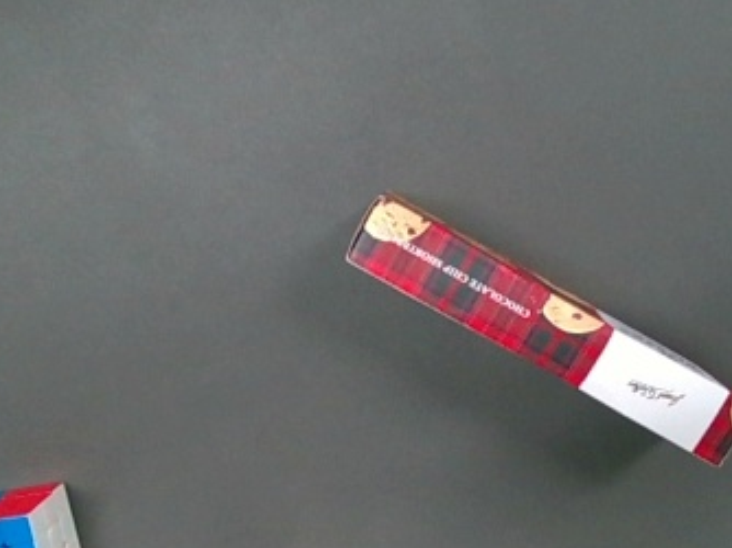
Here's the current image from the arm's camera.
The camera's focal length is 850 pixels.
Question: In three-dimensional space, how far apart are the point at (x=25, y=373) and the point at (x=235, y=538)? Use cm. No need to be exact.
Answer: Around 17 cm

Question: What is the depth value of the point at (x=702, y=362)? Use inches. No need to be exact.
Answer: Around 21 in

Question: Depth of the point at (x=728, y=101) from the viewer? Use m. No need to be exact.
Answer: Around 0.51 m

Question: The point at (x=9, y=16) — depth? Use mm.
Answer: Around 531 mm

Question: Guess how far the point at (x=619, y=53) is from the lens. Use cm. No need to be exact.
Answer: Around 51 cm

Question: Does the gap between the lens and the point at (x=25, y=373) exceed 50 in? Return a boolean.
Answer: False

